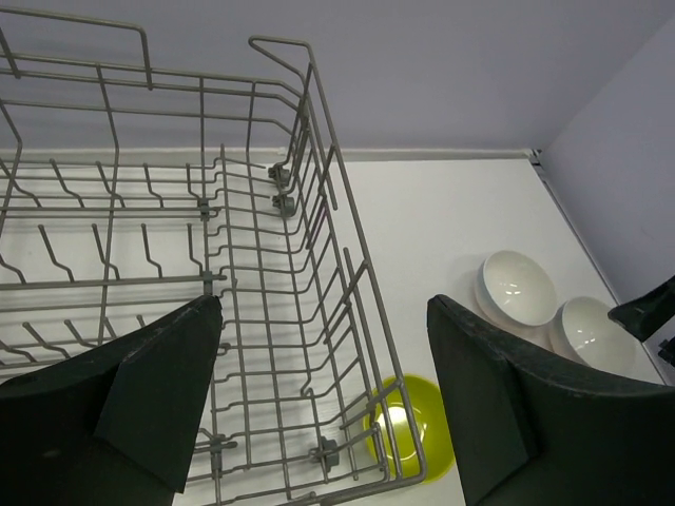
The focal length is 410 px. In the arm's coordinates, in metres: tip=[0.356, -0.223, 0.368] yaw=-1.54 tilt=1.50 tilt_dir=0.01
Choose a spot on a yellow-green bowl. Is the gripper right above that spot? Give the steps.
Yellow-green bowl: at (425, 394)
Spot straight below the gripper: (245, 454)
Error right in the image: about 0.199 m
Error up in the image: about 0.070 m
Image right, in the arm's axes = (cos(yaw), sin(yaw)) = (cos(-1.54), sin(-1.54)) = (0.031, -1.000)
Image up, in the arm's axes = (-sin(yaw), cos(yaw)) = (1.000, 0.031)
Move = error right * image right + error up * image up = 0.199 * (0.031, -1.000) + 0.070 * (1.000, 0.031) = (0.076, -0.197) m
Target = tip + move = (0.356, -0.223) + (0.076, -0.197) = (0.432, -0.420) m
Distance to move = sqrt(0.076^2 + (-0.197)^2) = 0.211 m
Lined up (within 0.02 m)? 0.211 >= 0.02, so no
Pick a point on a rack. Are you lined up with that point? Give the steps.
Rack: at (113, 237)
Spot straight below the gripper: (245, 454)
Error right in the image: about -0.182 m
Error up in the image: about 0.226 m
Image right, in the arm's axes = (cos(yaw), sin(yaw)) = (cos(-1.54), sin(-1.54)) = (0.031, -1.000)
Image up, in the arm's axes = (-sin(yaw), cos(yaw)) = (1.000, 0.031)
Move = error right * image right + error up * image up = -0.182 * (0.031, -1.000) + 0.226 * (1.000, 0.031) = (0.220, 0.189) m
Target = tip + move = (0.356, -0.223) + (0.220, 0.189) = (0.576, -0.034) m
Distance to move = sqrt(0.220^2 + 0.189^2) = 0.290 m
Lined up (within 0.02 m)? 0.290 >= 0.02, so no
